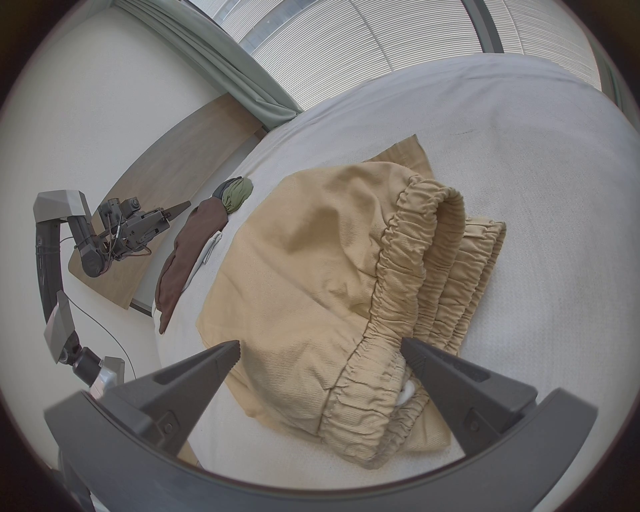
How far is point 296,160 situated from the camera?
356 millimetres

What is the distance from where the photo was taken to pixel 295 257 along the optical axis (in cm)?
14.1

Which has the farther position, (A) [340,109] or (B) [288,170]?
(A) [340,109]

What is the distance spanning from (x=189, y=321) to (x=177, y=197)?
834 mm

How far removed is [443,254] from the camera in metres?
0.076

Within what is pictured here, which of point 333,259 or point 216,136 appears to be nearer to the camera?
point 333,259

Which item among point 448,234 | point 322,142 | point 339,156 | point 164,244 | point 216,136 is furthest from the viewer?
point 216,136

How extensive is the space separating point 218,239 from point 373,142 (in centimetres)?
38.4

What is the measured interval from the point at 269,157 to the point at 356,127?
37.6 cm

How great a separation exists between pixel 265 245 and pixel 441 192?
15.0 centimetres

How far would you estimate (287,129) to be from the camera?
2.500ft

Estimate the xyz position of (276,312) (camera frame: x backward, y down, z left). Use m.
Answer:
(-0.110, 0.037, 0.028)

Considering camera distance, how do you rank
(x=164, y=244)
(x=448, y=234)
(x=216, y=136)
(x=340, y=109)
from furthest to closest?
1. (x=216, y=136)
2. (x=164, y=244)
3. (x=340, y=109)
4. (x=448, y=234)

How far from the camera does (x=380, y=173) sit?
0.114 metres

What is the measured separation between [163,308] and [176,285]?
11.5 cm

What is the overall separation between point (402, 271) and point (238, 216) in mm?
401

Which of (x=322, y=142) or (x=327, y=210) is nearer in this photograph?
(x=327, y=210)

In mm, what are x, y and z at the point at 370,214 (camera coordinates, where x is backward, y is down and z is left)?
(-110, -27, -34)

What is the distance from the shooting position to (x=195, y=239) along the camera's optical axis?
0.406 m

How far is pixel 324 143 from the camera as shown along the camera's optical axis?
1.071 feet

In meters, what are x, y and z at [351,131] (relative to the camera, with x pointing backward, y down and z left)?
(-0.288, -0.241, -0.062)

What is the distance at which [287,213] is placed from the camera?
0.559ft

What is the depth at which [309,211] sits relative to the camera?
14.5 cm
